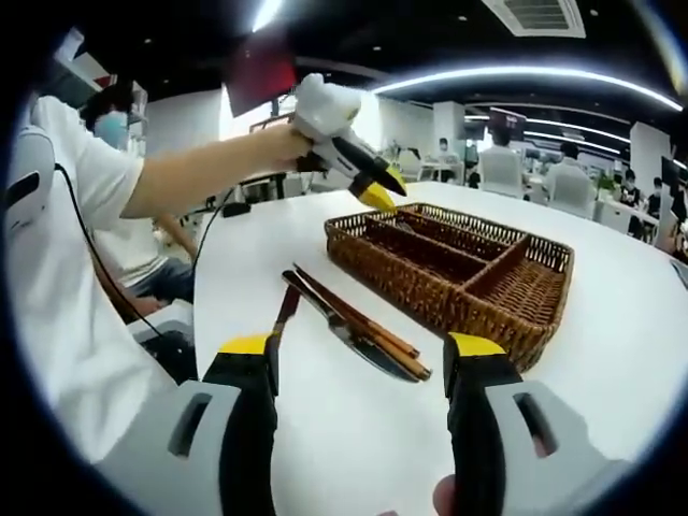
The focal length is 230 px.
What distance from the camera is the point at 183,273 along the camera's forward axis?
0.713 meters

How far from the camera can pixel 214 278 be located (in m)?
0.297

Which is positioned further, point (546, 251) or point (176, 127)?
point (176, 127)

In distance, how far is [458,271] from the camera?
258mm

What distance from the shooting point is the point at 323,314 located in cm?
23.8

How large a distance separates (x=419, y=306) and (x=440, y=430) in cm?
12.6

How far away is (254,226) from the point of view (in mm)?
540

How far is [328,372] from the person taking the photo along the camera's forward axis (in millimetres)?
166

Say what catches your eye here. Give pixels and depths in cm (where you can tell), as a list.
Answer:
- black-handled utensil (285, 312): 23.9 cm
- black cable (99, 264)
- metal knife (360, 342): 19.7 cm
- basket (505, 290): 23.9 cm
- white shirt (65, 268)

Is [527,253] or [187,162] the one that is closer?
[187,162]

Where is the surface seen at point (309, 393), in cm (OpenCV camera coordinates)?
(-3.6, 11.5, 14.4)

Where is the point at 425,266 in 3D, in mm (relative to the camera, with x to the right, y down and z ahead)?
(95, 31, 303)

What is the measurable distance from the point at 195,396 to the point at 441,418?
0.501ft

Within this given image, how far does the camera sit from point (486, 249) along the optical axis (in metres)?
0.296

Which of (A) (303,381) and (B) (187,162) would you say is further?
(B) (187,162)

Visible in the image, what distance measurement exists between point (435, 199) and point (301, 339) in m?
0.714

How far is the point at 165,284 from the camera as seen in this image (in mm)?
643

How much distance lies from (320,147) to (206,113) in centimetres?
362.6
